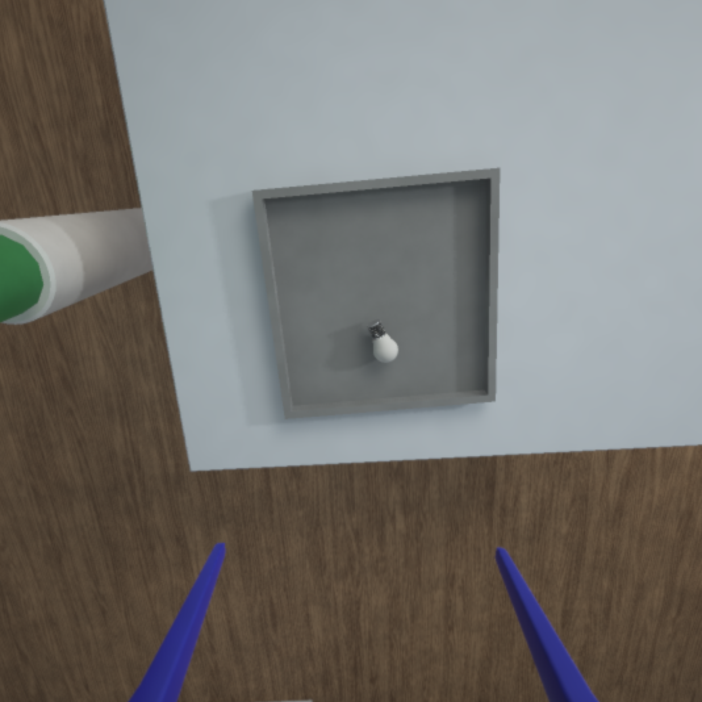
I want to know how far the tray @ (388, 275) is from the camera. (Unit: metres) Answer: 0.43
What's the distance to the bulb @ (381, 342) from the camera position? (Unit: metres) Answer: 0.43
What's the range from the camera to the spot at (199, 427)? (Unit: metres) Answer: 0.48
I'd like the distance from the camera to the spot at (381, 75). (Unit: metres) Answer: 0.38
